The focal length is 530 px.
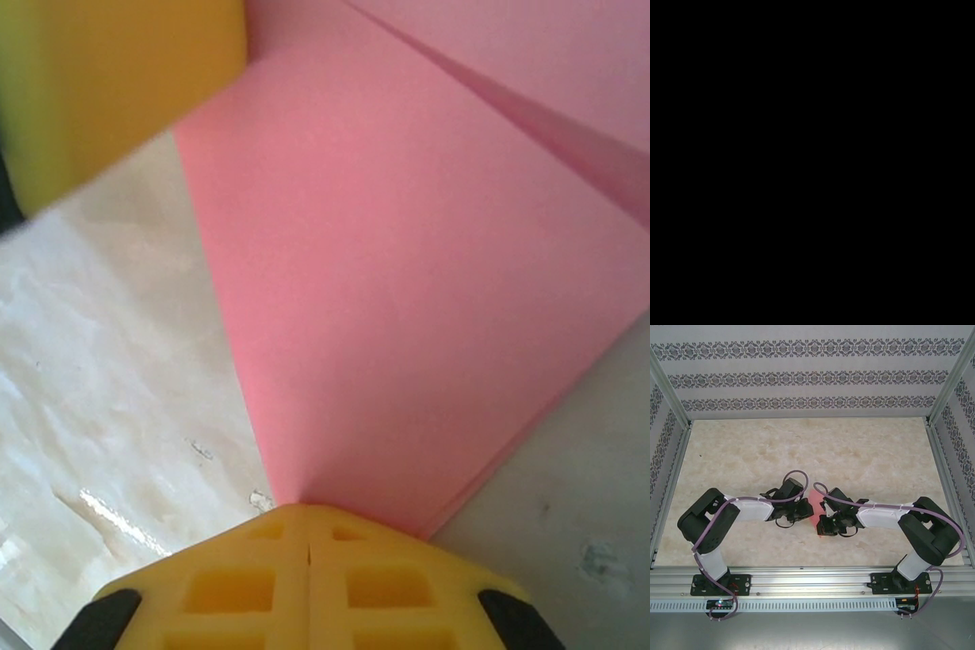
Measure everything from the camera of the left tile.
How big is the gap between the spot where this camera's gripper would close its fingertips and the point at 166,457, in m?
0.034

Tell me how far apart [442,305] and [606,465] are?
27 mm

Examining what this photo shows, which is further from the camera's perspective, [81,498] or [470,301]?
[81,498]

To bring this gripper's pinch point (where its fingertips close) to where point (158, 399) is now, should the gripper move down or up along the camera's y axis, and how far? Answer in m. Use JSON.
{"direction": "up", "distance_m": 0.022}

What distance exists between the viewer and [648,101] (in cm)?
5.1

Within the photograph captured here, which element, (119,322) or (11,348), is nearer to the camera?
(119,322)

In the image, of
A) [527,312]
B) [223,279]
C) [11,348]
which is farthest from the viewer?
[11,348]

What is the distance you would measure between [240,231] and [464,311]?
3.5cm

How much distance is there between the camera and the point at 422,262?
67 mm

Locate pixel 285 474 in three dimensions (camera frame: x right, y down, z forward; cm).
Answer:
(-0.7, 2.5, 9.0)

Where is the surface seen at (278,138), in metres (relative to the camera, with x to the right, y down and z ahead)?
(-0.006, -0.025, 0.071)

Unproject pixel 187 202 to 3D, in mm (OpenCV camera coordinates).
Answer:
(-21, -19, 83)

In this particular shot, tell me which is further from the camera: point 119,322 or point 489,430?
point 119,322

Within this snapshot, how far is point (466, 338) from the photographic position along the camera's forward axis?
0.067m

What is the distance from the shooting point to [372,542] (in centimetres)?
7.5

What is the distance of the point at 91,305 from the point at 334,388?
0.054 metres

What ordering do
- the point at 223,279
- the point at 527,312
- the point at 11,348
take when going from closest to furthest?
1. the point at 527,312
2. the point at 223,279
3. the point at 11,348

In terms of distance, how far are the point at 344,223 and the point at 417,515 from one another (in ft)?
0.144

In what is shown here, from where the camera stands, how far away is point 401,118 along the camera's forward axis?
2.46 inches

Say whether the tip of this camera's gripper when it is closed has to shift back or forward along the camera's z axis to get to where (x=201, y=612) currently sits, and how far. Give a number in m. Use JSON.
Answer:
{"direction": "back", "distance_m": 0.030}

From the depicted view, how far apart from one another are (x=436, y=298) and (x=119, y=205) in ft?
0.188

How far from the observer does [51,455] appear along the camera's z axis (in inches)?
5.11

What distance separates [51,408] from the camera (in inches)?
4.83

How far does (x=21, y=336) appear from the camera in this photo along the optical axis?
0.395 ft

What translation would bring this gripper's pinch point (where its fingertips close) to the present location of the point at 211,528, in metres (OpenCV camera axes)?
(-0.021, 0.004, 0.012)

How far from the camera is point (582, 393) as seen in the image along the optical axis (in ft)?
0.202

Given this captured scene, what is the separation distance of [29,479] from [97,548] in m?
0.028
